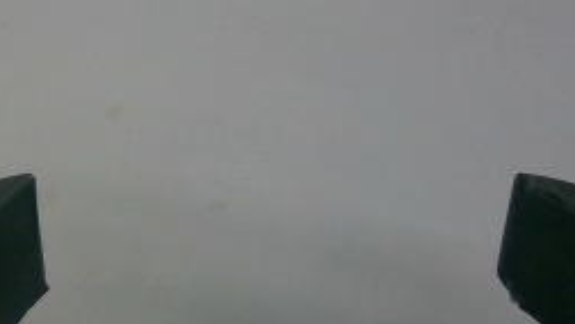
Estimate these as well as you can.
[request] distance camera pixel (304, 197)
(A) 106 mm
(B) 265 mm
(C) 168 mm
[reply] C
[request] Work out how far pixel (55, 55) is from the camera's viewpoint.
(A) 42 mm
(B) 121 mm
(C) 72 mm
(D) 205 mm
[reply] D
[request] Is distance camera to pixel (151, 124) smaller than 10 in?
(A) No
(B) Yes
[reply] B
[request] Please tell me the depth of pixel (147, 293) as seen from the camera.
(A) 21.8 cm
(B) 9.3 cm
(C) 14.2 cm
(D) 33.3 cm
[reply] C
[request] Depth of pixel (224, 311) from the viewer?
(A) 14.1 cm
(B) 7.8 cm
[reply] A
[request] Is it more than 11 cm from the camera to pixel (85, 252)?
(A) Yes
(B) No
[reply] A
